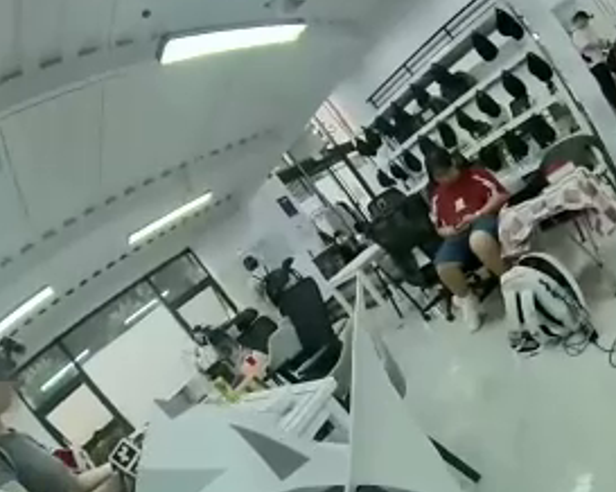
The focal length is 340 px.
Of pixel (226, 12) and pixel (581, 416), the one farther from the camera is pixel (226, 12).
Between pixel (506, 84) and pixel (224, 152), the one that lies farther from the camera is pixel (224, 152).
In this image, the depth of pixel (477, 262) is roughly 209 cm.
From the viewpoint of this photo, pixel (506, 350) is 167 cm away.
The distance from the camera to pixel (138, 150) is 327 cm.
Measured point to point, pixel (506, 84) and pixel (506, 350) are 214 cm apart.
